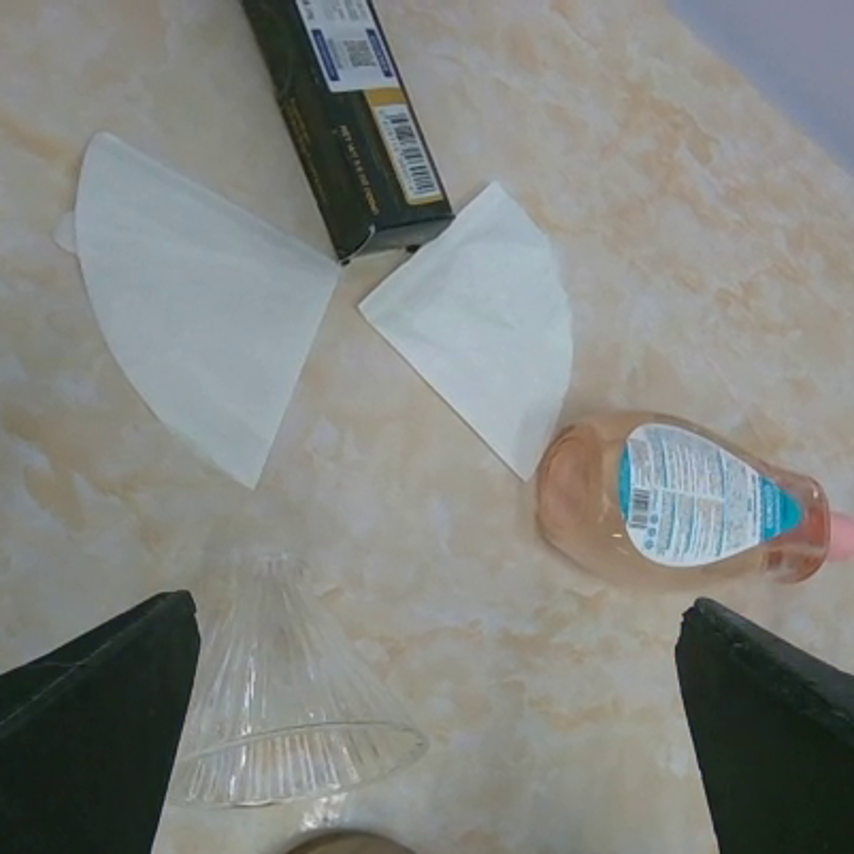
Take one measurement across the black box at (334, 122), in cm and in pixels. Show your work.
Actual span ≈ 5.5 cm
Edge pixels: (293, 139), (408, 94)
Span in the image = √((408 − 293)² + (139 − 94)²) = 123 px
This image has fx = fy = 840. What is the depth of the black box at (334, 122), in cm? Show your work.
Depth = focal length × actual span ÷ span in the image = 840 × 5.5 ÷ 123 = 37.6 cm
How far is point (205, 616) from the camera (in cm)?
32.9
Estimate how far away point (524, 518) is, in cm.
41.4
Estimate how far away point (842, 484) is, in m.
0.55
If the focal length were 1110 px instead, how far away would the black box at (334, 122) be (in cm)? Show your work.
Depth = focal length × actual span ÷ span in the image = 1110 × 5.5 ÷ 123 = 49.6 cm
